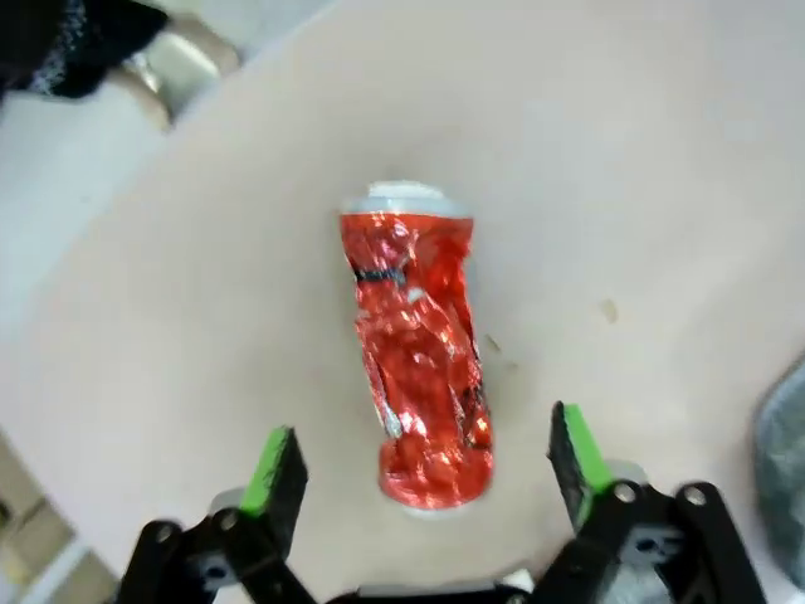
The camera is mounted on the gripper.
The length of the red can at (415, 354) is what? Tell me briefly. Roughly 0.128 m.
From this photo, how wide is the red can at (415, 354)? Tell me briefly. 0.043 m, roughly.
